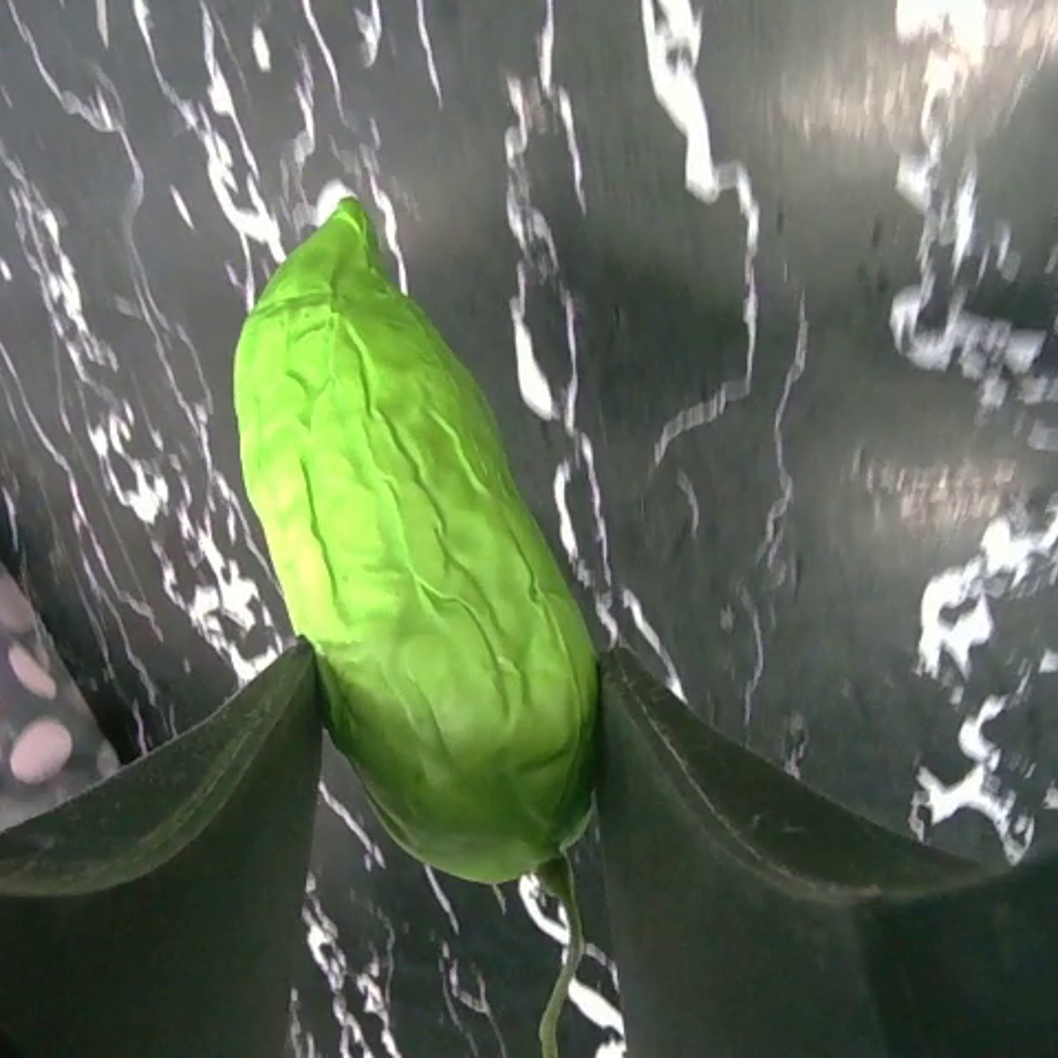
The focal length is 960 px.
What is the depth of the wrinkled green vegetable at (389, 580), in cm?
14.3
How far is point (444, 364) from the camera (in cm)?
16.1
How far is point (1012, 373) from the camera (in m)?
0.208
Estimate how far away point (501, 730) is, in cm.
12.3
